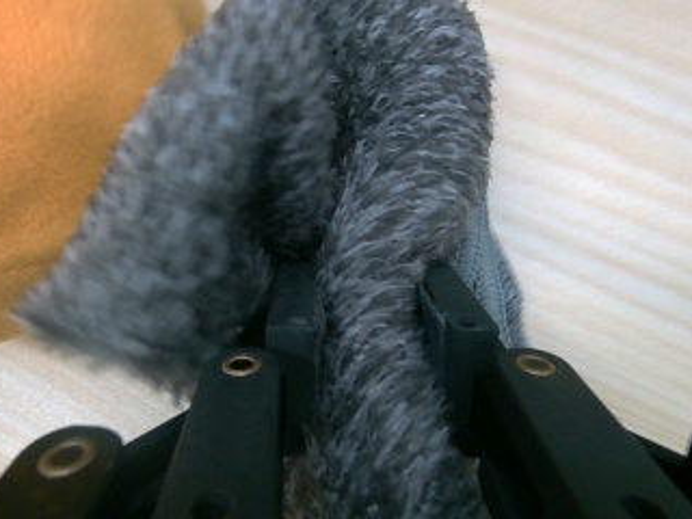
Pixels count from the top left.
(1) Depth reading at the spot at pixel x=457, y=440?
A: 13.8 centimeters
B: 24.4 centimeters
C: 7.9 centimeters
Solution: C
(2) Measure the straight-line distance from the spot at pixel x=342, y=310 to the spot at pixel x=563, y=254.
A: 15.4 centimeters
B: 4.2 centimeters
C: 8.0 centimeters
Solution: C
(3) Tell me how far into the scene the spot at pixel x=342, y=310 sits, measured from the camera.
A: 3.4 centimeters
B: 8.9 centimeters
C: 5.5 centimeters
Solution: B
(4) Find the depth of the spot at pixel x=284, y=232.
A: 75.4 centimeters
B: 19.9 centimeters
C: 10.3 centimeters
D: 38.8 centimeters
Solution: C
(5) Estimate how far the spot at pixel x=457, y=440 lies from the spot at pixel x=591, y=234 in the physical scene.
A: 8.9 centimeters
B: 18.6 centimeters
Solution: A
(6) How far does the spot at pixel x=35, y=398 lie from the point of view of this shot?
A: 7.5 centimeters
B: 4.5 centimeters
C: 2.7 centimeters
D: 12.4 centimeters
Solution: D
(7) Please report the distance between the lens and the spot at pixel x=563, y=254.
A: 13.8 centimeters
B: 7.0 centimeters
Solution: A
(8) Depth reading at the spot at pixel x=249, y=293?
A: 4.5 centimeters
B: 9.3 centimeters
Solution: B
